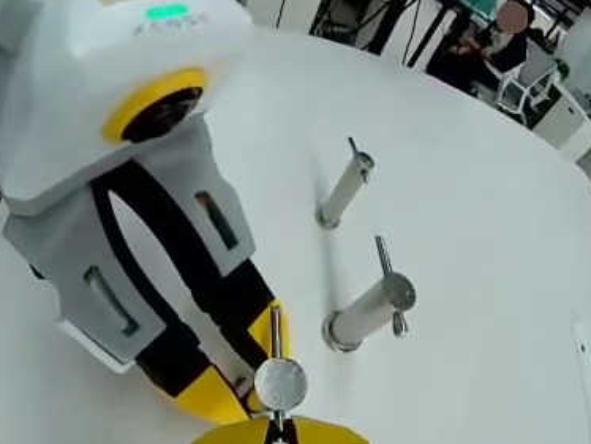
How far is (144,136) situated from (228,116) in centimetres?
22.1

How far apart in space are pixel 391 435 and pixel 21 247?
20.4 centimetres

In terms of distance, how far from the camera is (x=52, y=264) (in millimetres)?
82

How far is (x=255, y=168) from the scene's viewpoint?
25.0 centimetres

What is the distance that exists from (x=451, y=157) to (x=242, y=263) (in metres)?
0.328

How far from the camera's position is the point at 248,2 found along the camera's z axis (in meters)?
1.609

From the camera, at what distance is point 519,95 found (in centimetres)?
186.1

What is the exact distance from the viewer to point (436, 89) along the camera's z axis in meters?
0.495

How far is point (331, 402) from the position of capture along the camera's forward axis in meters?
0.166

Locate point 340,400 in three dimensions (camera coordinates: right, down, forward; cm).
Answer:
(2.7, 9.9, 16.8)

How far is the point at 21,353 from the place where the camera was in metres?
0.124

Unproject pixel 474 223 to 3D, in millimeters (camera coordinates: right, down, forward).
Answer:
(183, -4, 307)

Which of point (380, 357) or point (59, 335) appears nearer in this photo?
point (59, 335)

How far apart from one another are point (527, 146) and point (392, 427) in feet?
2.022

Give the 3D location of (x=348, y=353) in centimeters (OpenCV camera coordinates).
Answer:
(3.3, 7.7, 18.6)

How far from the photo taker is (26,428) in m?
0.102

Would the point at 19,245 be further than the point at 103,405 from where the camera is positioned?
No

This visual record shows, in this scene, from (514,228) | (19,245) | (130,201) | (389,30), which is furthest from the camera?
(389,30)

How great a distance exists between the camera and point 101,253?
0.093 meters

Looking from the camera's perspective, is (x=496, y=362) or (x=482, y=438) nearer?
(x=482, y=438)

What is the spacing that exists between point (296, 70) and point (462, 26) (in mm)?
2221

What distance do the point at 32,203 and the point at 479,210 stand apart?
0.370 m

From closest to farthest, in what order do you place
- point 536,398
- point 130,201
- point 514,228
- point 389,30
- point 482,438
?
point 130,201 → point 482,438 → point 536,398 → point 514,228 → point 389,30
